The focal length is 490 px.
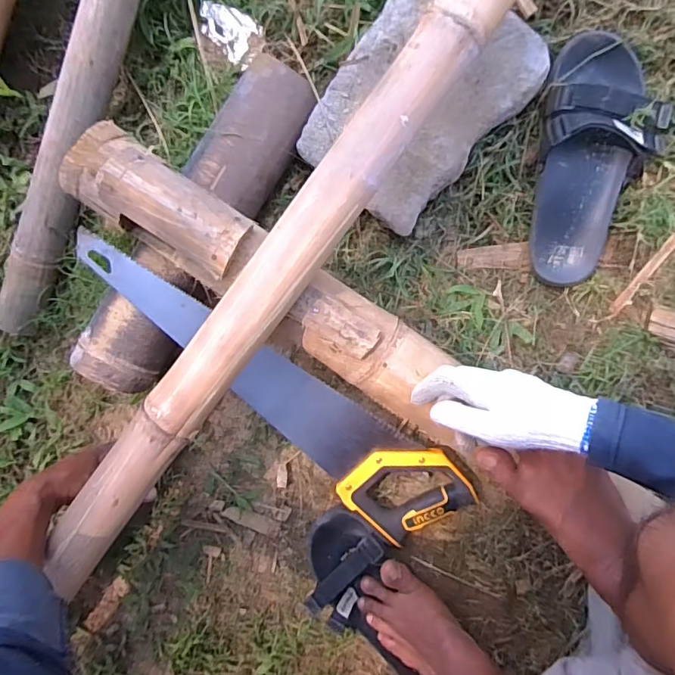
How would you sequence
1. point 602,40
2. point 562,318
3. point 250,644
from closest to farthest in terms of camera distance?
point 602,40 → point 562,318 → point 250,644

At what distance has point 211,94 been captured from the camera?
0.65 metres

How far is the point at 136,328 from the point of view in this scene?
23.50 inches

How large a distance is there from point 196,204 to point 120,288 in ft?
0.54

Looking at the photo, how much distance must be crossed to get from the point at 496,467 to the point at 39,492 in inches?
19.02

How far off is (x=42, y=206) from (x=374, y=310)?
0.45 meters

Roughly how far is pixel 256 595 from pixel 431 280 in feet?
1.68

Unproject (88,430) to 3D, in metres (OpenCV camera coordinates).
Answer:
(-0.366, 0.137, 0.729)

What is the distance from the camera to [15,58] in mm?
674

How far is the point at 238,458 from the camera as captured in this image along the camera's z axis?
0.70 metres

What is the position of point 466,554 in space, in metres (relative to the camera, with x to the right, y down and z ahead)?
(0.173, 0.290, 0.663)

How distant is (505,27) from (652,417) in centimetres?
41.8

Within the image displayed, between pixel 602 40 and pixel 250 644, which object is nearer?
pixel 602 40

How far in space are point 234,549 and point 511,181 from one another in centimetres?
62.9

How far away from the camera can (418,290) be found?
0.65 meters

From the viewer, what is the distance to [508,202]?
2.017ft

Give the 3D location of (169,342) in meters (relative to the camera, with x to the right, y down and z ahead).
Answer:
(-0.206, 0.006, 0.607)

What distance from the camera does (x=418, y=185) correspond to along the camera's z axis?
0.58 metres

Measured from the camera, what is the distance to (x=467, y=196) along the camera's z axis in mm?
628

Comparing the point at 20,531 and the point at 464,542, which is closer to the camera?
the point at 20,531

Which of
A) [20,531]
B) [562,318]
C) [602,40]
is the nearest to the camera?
[20,531]

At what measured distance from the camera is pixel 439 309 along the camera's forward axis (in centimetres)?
64.8
